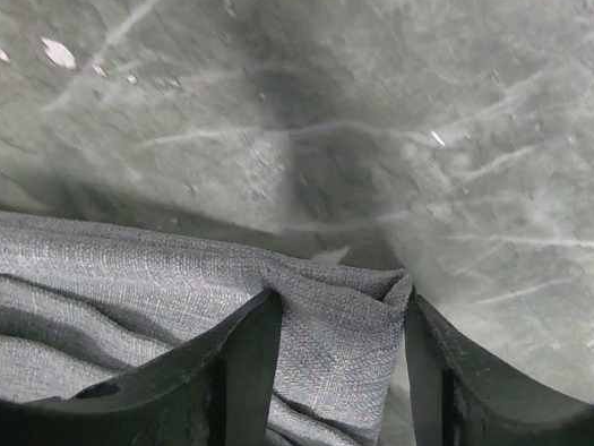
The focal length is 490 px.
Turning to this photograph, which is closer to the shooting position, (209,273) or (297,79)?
(297,79)

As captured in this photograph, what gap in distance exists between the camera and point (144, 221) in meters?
0.152

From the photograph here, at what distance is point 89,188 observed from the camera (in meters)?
0.150

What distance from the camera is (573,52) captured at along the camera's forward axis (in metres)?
0.107

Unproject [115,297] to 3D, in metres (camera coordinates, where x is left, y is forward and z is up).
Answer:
(0.054, 0.156, -0.023)

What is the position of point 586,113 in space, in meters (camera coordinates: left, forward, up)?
(-0.071, 0.112, 0.027)

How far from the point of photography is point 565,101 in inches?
4.42

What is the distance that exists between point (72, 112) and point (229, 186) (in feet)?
0.147

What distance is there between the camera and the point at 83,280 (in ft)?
0.500

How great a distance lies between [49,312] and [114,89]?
2.88 inches

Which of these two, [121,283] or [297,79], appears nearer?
[297,79]

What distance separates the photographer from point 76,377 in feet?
0.549

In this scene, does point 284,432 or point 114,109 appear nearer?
point 114,109

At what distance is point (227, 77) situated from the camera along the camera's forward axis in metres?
0.127

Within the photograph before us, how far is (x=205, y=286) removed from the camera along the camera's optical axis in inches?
5.86

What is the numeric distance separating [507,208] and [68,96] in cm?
12.1

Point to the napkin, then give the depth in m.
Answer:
[54,286], 0.156 m

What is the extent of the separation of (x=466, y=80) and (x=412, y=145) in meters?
0.021
